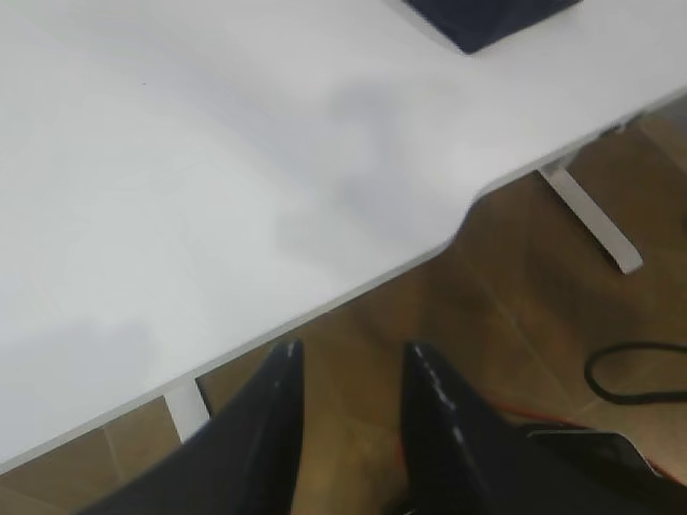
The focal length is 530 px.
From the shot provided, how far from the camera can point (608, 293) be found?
1269mm

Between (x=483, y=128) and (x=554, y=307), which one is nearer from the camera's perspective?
(x=483, y=128)

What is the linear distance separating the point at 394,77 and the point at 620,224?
3.720 ft

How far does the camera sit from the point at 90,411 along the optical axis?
1.019ft

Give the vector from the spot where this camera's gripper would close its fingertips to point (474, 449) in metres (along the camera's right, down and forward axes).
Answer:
(0.016, -0.006, -0.044)

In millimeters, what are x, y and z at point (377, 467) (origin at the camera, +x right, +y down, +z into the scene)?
(68, 460, 1074)

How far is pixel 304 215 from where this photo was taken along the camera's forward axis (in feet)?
1.237

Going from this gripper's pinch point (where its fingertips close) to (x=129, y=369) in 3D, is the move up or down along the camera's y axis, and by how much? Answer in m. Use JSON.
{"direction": "down", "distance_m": 0.043}

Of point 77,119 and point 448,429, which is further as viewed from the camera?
point 77,119

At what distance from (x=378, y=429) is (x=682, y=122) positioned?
1229 millimetres

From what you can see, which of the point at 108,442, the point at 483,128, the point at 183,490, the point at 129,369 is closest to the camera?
the point at 183,490

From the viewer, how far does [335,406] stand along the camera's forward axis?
3.706ft

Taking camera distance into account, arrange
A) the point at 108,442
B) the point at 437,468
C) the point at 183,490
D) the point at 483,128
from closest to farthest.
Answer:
the point at 183,490
the point at 437,468
the point at 483,128
the point at 108,442

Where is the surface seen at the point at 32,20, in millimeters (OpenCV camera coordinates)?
(-265, -187, 453)

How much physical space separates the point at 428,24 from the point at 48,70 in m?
0.323

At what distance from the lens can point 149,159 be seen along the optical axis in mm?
394

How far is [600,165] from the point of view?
144.5 cm

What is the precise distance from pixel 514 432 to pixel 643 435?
125.0cm

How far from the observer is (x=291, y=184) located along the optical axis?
38.9cm

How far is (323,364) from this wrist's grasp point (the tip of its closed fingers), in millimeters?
1079

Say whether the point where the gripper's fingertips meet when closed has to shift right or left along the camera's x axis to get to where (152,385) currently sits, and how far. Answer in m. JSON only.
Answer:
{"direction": "left", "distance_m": 0.117}

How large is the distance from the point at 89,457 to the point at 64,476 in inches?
2.05

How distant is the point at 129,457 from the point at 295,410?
3.596 ft

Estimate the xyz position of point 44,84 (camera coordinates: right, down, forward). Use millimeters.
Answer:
(-237, -124, 422)

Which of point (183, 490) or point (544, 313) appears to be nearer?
point (183, 490)

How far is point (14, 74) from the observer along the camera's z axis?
0.425m

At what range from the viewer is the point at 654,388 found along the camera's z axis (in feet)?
3.801
